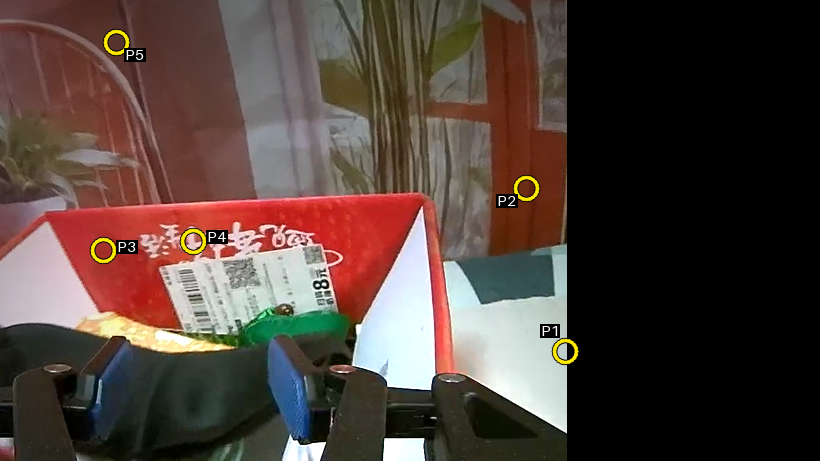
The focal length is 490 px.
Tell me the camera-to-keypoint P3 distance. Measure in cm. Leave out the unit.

38.7

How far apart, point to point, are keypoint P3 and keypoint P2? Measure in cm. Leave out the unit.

47.6

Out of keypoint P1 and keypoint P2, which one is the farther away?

keypoint P2

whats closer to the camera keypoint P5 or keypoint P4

keypoint P4

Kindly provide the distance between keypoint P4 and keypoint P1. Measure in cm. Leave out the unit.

30.5

